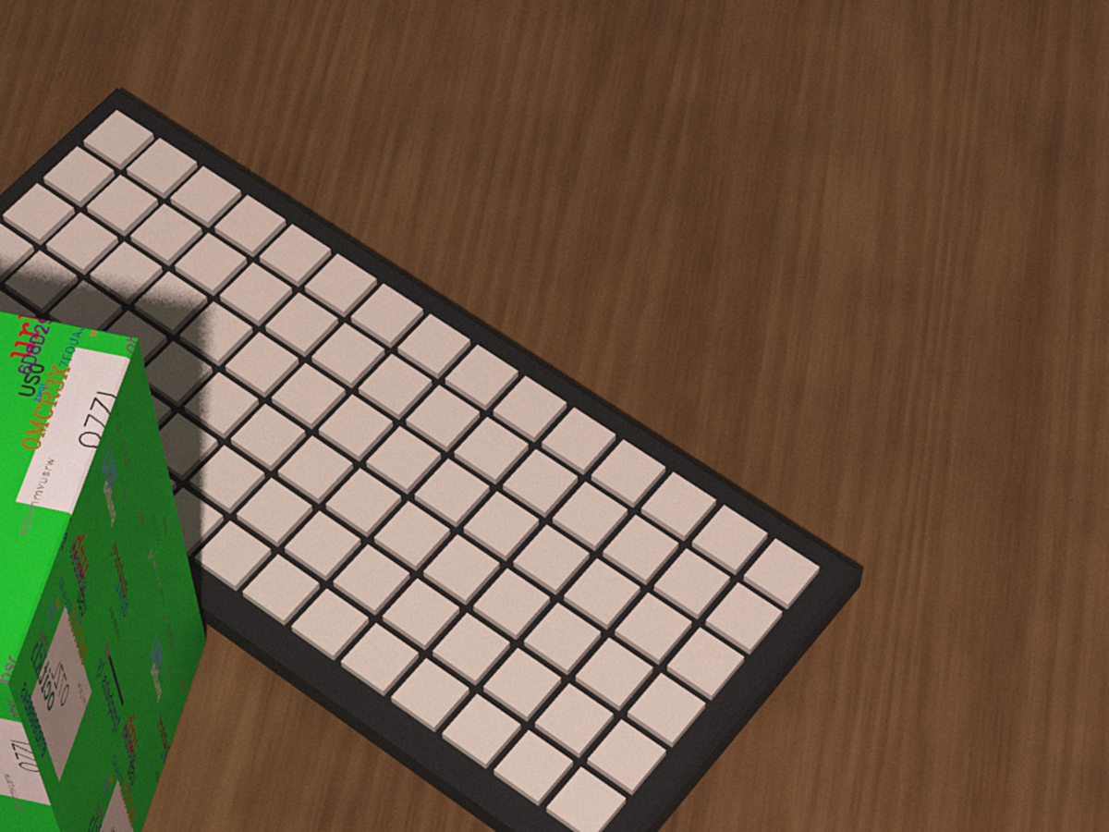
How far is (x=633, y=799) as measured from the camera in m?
0.839

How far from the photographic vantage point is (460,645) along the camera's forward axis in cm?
86.3

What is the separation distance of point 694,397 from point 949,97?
149mm

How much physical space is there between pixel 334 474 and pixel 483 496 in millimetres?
46

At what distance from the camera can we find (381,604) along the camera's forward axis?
87.1 centimetres

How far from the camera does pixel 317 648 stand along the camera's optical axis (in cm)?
86.6

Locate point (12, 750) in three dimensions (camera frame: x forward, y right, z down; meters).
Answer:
(0.726, -0.133, 0.082)

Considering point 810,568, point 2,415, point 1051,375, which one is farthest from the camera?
point 1051,375

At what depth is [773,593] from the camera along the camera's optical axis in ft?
2.859

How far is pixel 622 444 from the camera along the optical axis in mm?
900

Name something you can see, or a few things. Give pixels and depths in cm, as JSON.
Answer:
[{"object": "keyboard", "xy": [418, 495], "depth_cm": 89.0}]

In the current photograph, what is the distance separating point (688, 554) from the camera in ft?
2.883

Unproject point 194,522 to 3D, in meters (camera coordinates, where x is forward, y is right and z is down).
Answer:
(0.886, -0.108, 0.032)

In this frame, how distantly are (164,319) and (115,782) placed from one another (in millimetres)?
175

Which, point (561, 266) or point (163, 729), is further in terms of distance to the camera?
point (561, 266)

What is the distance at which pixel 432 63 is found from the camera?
1.002 metres

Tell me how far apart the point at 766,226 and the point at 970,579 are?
14.4 centimetres

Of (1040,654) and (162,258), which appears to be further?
(162,258)
